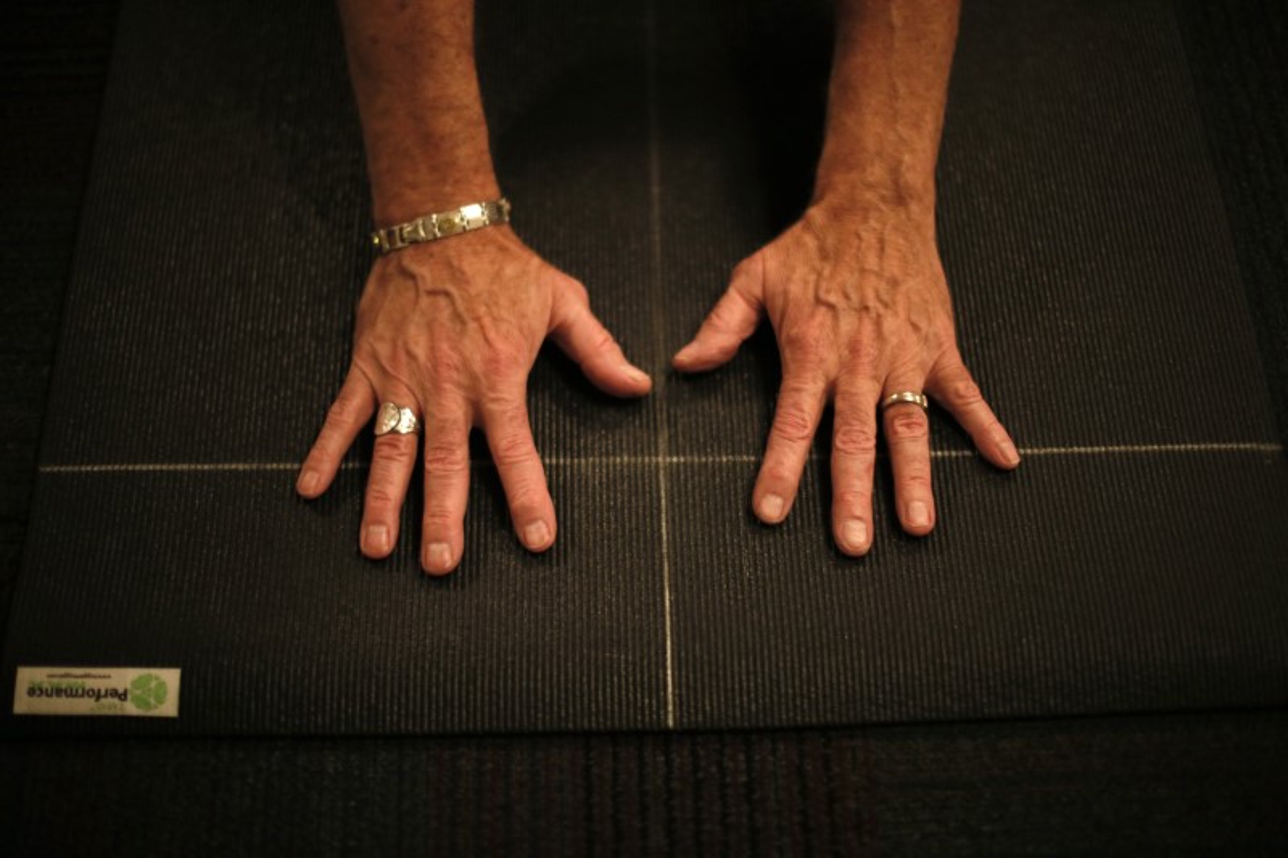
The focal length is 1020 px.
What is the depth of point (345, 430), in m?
0.509
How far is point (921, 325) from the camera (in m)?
0.512
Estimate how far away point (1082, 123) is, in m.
0.607
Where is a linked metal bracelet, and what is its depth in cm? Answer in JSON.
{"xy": [441, 224], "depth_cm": 52.0}
